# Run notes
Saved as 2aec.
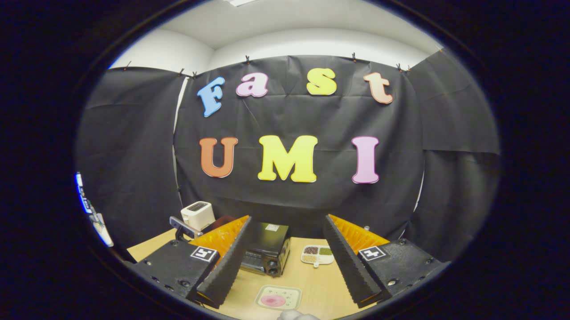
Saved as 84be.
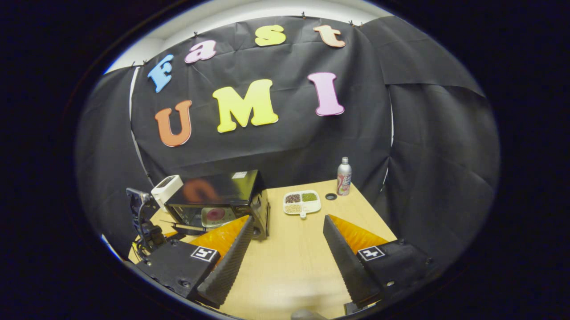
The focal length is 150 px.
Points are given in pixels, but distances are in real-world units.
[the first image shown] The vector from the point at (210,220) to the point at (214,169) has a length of 434 mm.
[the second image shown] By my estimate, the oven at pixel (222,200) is 384 mm from the camera.
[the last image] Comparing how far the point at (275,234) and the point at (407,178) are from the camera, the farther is the point at (407,178).
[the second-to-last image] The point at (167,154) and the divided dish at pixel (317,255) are 1409 mm apart.
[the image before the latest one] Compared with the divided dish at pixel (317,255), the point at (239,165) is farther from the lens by 369 mm.
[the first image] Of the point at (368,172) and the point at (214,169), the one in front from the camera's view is the point at (368,172).
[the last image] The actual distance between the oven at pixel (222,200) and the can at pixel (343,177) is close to 492 mm.
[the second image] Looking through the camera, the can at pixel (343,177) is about 591 mm away.
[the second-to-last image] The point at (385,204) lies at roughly 712 mm from the camera.
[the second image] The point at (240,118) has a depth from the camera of 743 mm.
